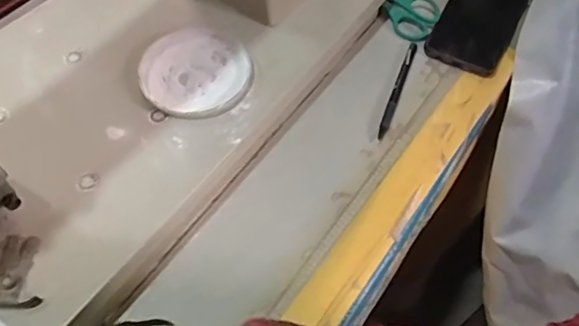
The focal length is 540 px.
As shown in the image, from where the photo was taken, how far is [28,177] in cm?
44.0

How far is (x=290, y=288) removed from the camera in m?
0.446

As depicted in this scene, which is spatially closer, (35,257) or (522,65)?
(35,257)

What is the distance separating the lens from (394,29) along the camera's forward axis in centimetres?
57.4

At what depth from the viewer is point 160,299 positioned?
0.443m

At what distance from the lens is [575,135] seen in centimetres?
56.0

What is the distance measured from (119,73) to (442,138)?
294mm

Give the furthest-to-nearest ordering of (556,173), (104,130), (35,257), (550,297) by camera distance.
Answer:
(550,297)
(556,173)
(104,130)
(35,257)

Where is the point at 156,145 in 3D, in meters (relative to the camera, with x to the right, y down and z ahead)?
(-0.104, -0.014, 0.449)

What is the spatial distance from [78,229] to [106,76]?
5.35 inches

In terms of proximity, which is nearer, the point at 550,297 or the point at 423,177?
the point at 423,177

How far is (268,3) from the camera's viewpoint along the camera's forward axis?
1.593ft

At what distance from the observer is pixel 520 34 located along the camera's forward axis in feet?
1.781

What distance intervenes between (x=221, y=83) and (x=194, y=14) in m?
0.084

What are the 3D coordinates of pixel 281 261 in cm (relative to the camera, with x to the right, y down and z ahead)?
(-0.5, 8.0, 45.4)

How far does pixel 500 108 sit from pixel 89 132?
1.307 feet

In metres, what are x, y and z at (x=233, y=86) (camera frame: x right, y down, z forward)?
(-0.046, -0.065, 0.468)

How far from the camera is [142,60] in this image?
0.486 metres

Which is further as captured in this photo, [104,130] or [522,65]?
[522,65]

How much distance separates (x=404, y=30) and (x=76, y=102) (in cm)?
33.0

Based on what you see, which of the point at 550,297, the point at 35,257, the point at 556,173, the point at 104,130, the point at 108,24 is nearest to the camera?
the point at 35,257

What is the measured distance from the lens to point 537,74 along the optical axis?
533 millimetres

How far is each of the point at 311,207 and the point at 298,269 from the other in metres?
0.055
